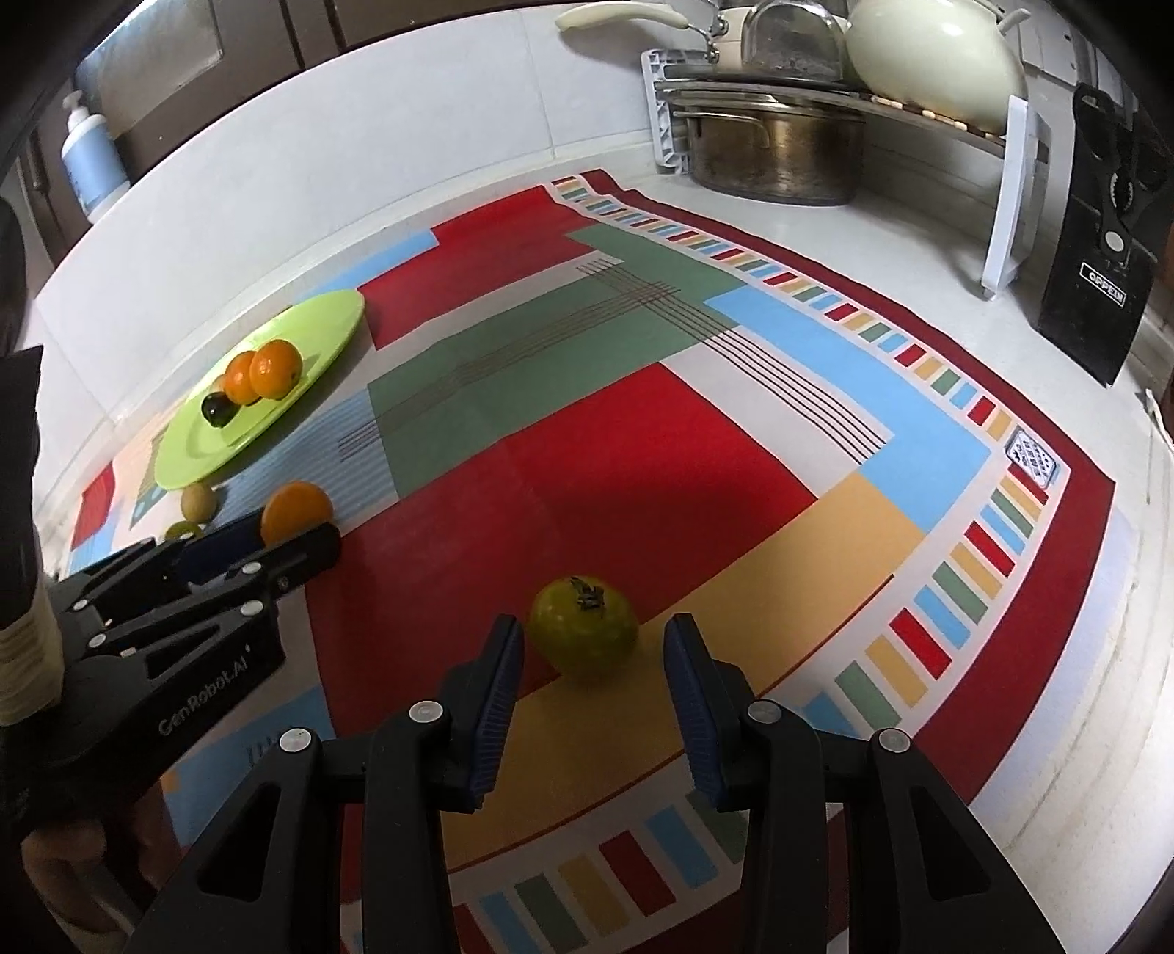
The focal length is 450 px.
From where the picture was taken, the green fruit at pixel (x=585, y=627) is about 11.1 cm away.
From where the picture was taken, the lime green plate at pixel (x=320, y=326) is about 29.6 cm away.
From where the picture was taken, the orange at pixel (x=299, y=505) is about 15.7 cm away.
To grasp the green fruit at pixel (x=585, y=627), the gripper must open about 2.7 cm.
